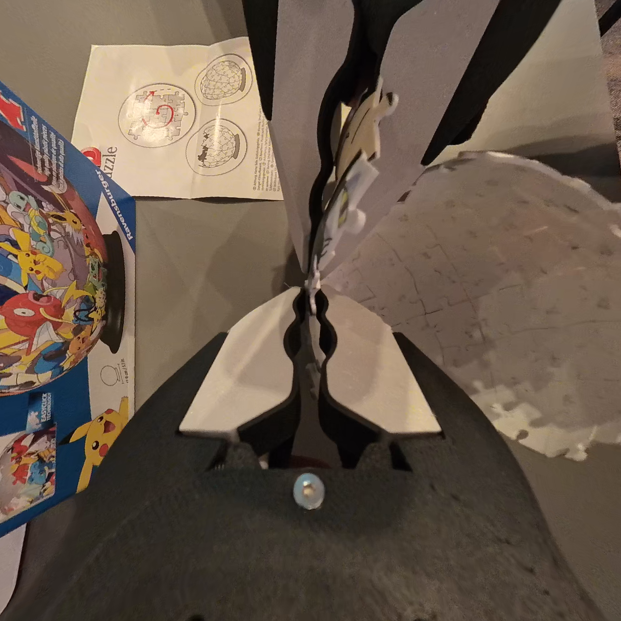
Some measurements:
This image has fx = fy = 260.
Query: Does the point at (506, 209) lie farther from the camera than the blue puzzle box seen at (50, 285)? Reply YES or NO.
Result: NO.
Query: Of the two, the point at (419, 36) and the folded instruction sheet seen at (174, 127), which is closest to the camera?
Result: The point at (419, 36).
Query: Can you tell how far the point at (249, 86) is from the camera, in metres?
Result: 0.220 m.
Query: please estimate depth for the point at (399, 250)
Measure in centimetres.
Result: 14.2 cm.
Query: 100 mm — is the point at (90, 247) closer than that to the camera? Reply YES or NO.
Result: NO.
